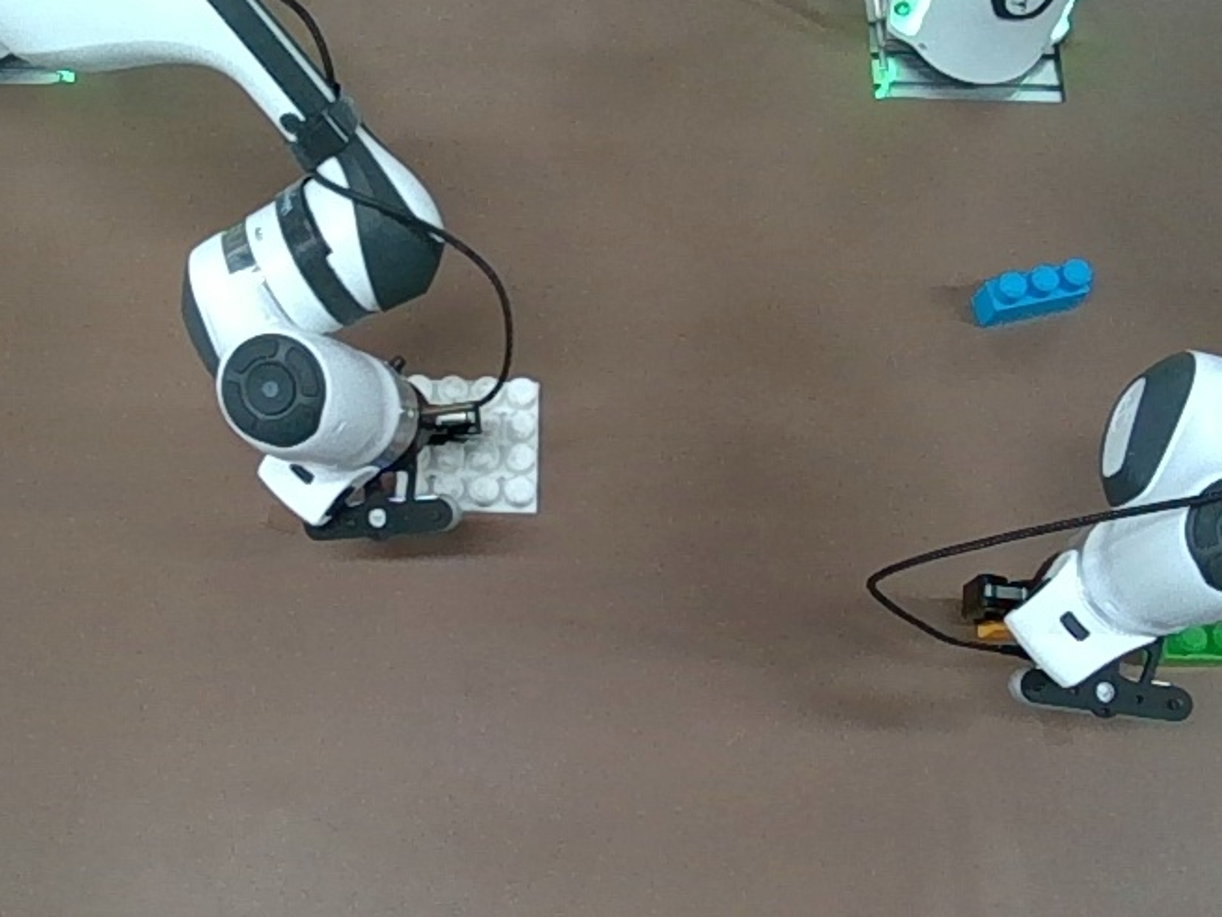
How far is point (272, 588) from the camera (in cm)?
109.0
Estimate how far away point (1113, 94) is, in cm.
125.5
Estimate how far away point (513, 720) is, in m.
1.050
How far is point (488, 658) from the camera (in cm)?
106.7
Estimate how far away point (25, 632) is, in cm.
107.7
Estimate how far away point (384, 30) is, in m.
1.272
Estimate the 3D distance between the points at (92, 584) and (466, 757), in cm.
36.9
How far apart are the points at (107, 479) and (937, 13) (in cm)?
94.0
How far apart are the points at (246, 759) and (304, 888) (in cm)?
11.8
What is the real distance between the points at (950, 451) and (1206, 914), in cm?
43.4
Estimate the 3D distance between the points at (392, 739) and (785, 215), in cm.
64.1
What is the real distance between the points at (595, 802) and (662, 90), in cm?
72.3
